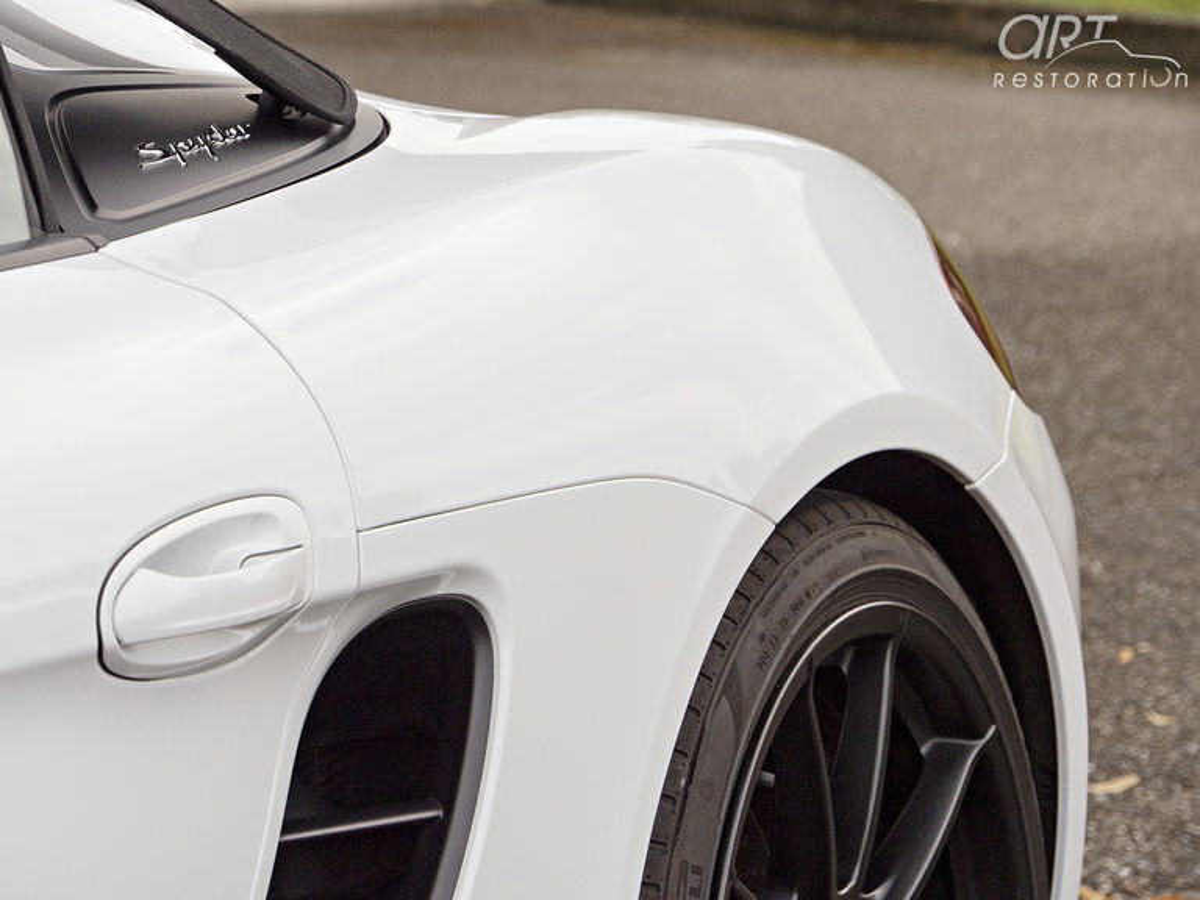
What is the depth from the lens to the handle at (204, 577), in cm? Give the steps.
Edges: (98, 624), (310, 554)
True size parallel to the image plane ≈ 12.9 cm
Size in pixels = sqrt((310 - 98)^2 + (624 - 554)^2) = 223 px
Focal length ≈ 6860 px
Distance = focal length * true size / size in pixels = 6860 * 12.9 / 223 = 396.8 cm
